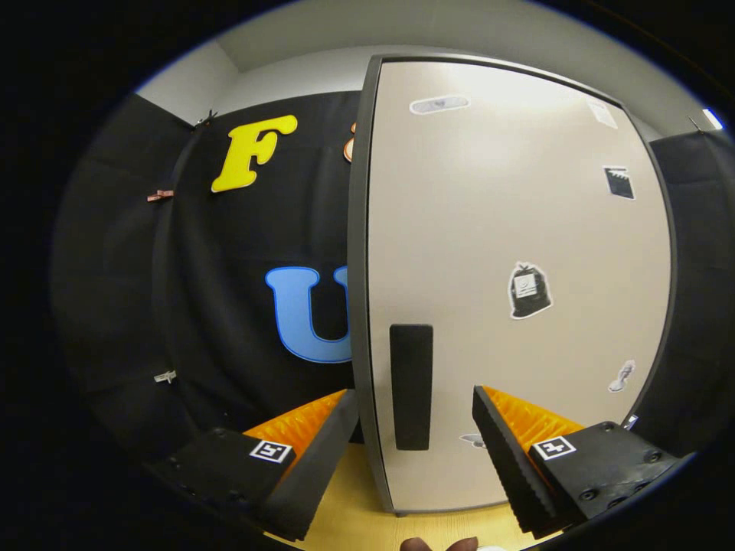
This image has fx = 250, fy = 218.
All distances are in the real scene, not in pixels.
Operator: How far does the point at (517, 136) sit from the point at (468, 394)? Roughly is fine. Spell it out.
Robot: twenty-seven centimetres
Operator: Depth to the point at (362, 176), please. Roughly is fine. Spell it out.
Robot: twenty centimetres
Operator: Checking: how far is the point at (461, 288) from my camera right now? Roughly is fine. Spell it out.
Robot: eighteen centimetres
Operator: Distance from the point at (585, 420) to the point at (481, 295)? Roughly is fine. Spell it out.
Robot: twenty-three centimetres
